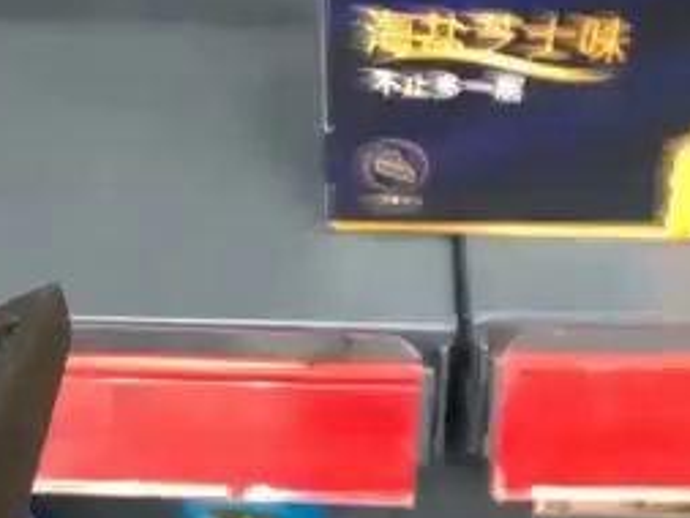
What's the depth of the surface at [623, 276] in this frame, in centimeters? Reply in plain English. In camera coordinates, the surface at [623, 276] has a depth of 23 centimeters.
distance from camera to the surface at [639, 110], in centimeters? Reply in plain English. Along the camera's viewing axis, the surface at [639, 110] is 21 centimeters out.
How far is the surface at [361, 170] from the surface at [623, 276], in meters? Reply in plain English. Going straight from the surface at [361, 170] to the surface at [623, 276] covers 0.07 meters.
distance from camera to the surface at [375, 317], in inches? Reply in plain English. From where the picture was taken, the surface at [375, 317] is about 9 inches away.
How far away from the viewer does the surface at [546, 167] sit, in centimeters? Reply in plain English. The surface at [546, 167] appears at a camera distance of 23 centimeters.
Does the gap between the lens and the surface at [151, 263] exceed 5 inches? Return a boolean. true
